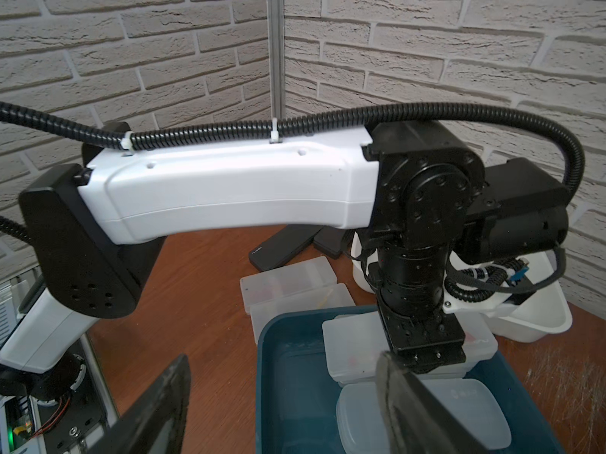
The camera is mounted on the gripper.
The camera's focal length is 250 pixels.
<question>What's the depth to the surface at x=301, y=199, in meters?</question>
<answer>~0.150 m</answer>
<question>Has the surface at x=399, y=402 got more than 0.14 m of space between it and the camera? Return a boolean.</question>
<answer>false</answer>
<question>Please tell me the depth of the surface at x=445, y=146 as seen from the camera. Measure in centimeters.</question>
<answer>~14.1 cm</answer>
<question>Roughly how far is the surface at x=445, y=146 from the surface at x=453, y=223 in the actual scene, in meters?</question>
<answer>~0.048 m</answer>
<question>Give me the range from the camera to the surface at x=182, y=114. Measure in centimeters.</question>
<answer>~65.8 cm</answer>
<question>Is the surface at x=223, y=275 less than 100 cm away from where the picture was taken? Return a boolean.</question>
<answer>true</answer>
